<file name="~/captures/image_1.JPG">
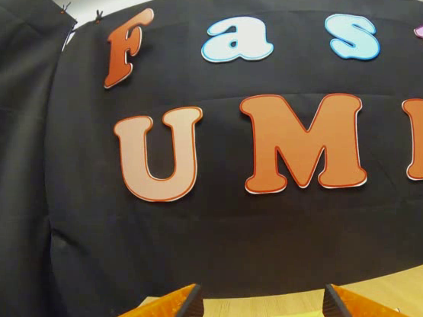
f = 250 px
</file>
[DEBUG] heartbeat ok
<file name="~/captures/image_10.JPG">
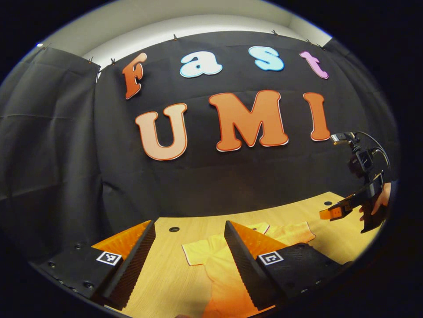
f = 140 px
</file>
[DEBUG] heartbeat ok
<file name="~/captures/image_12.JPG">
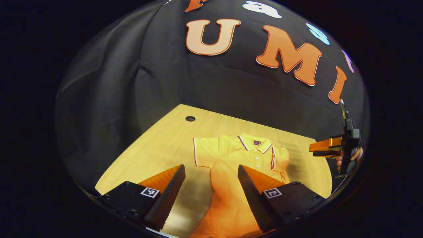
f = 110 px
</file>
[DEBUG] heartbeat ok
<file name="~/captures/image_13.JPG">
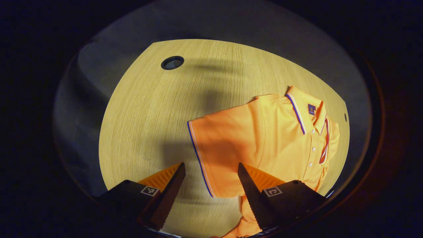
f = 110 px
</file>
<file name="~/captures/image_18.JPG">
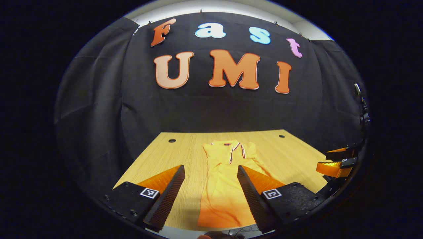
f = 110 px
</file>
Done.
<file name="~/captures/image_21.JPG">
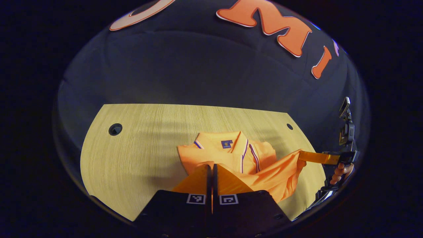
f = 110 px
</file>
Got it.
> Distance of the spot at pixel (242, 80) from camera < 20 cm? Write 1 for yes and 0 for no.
0
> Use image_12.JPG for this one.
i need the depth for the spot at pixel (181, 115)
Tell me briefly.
65.8 cm, roughly.
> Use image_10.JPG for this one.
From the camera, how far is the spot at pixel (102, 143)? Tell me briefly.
Maybe 67.7 cm.
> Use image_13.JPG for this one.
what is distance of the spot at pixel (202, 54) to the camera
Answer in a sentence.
I'd say 21.7 cm.
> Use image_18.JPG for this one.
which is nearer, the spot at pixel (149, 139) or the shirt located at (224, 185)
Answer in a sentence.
The shirt located at (224, 185) is nearer the lens.
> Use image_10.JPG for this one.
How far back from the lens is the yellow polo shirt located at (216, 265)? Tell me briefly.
Estimated at 31.1 cm.
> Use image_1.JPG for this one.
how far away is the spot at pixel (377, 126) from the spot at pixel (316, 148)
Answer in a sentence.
I get 21.6 cm.
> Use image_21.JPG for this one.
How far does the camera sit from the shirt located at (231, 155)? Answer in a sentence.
The shirt located at (231, 155) sits about 29.7 cm away.
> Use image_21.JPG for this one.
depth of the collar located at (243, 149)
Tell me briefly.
About 32.6 cm.
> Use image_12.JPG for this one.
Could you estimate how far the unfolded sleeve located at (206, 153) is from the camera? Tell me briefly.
Looks like 40.1 cm.
